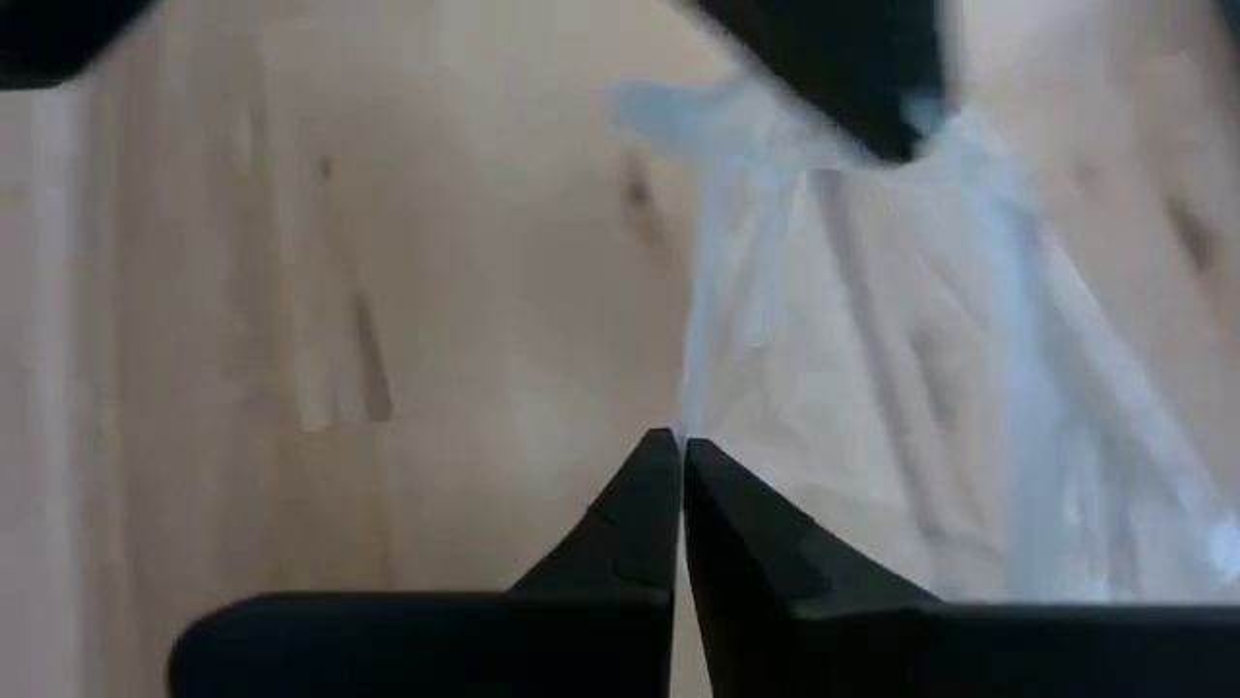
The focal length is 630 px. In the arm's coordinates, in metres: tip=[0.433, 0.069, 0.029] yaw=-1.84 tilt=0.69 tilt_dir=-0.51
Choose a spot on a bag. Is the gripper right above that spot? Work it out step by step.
Bag: at (686, 396)
Where the gripper would land: (641, 478)
Offset right in the picture ≈ 0.010 m
Offset up in the picture ≈ 0.018 m
Picture right, in the arm's axes = (cos(yaw), sin(yaw)) = (cos(-1.84), sin(-1.84)) = (-0.266, -0.964)
Picture up, in the arm's axes = (-sin(yaw), cos(yaw)) = (0.964, -0.266)
Move = offset right × picture right + offset up × picture up = 0.010 × (-0.266, -0.964) + 0.018 × (0.964, -0.266) = (0.015, -0.014) m
Goal = tip + move = (0.433, 0.069) + (0.015, -0.014) = (0.448, 0.055) m
Distance to move = √(0.015² + (-0.014)²) = 0.021 m
Lined up (within 0.02 m)? 0.021 ≥ 0.02, so no
